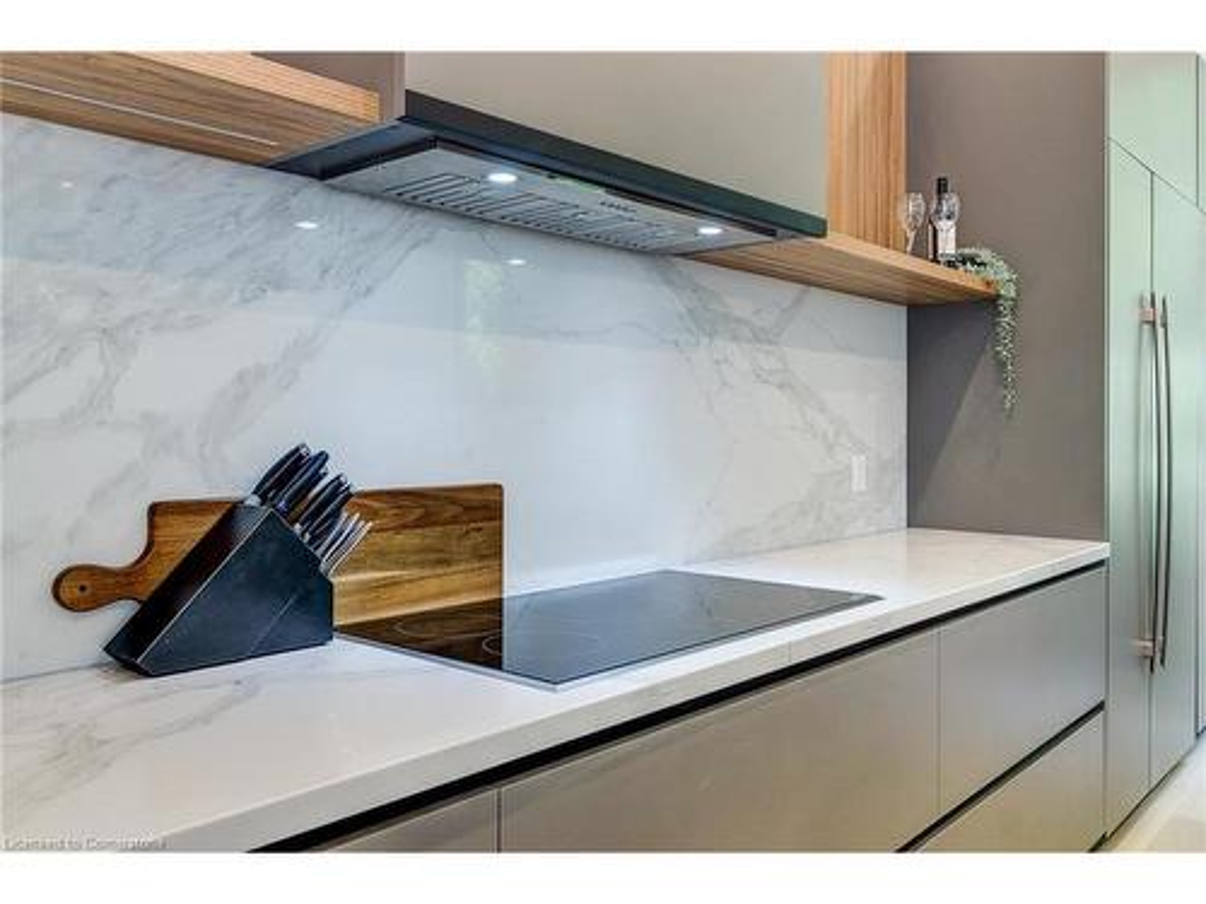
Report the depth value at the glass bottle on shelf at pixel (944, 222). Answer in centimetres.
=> 465.3
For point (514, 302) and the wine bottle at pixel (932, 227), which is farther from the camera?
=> wine bottle at pixel (932, 227)
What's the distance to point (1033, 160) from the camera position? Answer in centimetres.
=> 471.6
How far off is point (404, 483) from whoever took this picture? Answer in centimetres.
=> 322.9
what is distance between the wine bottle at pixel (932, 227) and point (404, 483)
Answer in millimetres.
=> 2292
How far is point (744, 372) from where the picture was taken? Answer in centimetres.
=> 422.9
